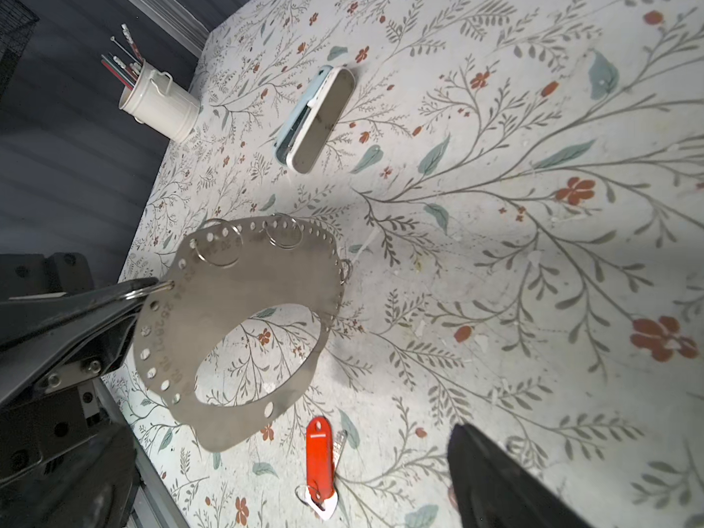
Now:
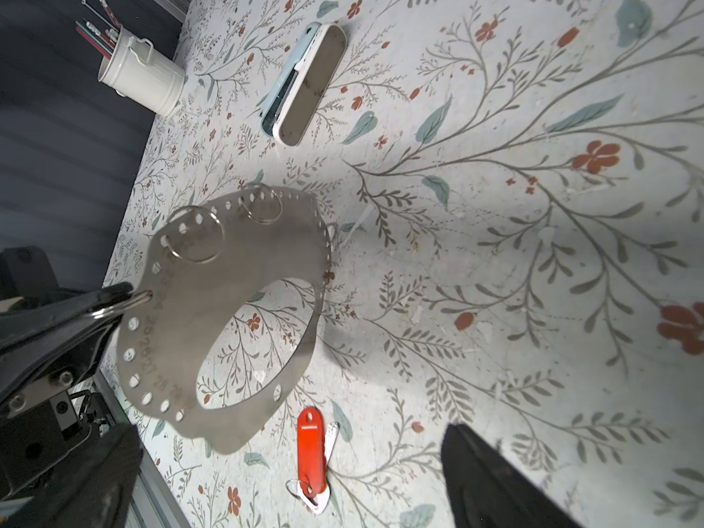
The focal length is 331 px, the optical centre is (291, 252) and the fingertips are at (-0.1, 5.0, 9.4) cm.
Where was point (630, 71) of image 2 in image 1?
[601, 119]
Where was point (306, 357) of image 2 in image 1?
[312, 364]
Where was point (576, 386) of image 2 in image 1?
[563, 391]
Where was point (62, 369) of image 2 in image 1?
[92, 357]
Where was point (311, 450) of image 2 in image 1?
[319, 457]
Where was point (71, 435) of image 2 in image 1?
[93, 423]
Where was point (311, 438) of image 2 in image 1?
[320, 446]
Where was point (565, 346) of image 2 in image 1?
[552, 355]
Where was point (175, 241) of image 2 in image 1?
[202, 246]
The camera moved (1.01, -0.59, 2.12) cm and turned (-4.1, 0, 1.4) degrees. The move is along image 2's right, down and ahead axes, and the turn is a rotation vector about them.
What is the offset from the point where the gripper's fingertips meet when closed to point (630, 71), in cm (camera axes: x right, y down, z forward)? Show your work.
Match in image 1: (601, 119)
Lens distortion: small
With the camera's turn undone = (601, 119) rotated by (4.1, 0, -1.4) degrees = (608, 83)
Shift in x = 608 - 630 = -22 px
Pixels from centre = 608 - 291 = 317 px
Depth = (focal length × move right - pixels from centre × move ahead) / shift = (331 × 1.01 - 317 × 2.12) / (-22) = (334.31 - 672.04) / (-22) = -337.73 / (-22) = 15.4 cm
Right of the camera ≈ 15.8 cm
Down from the camera ≈ -7.9 cm
Offset = (right, down, depth) - fingertips = (15.8, -7.9, 15.4) - (-0.1, 5.0, 9.4) = (15.9, -12.9, 6.0) cm
Would closing now pinch that exact spot? no
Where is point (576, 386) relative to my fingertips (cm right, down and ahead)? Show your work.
Match in image 1: (563, 391)
Lens distortion: small
With the camera's turn undone = (563, 391) rotated by (4.1, 0, -1.4) degrees = (559, 357)
Shift in y = 357 - 386 = -29 px
Pixels from centre = 357 - 252 = 105 px
Depth = (focal length × move down - pixels from centre × move ahead) / shift = (331 × (-0.59) - 105 × 2.12) / (-29) = (-195.29 - 222.6) / (-29) = -417.89 / (-29) = 14.4 cm
Right of the camera ≈ 12.5 cm
Down from the camera ≈ 5.5 cm
Offset = (right, down, depth) - fingertips = (12.5, 5.5, 14.4) - (-0.1, 5.0, 9.4) = (12.6, 0.5, 5.0) cm
Would closing now pinch that exact spot? no
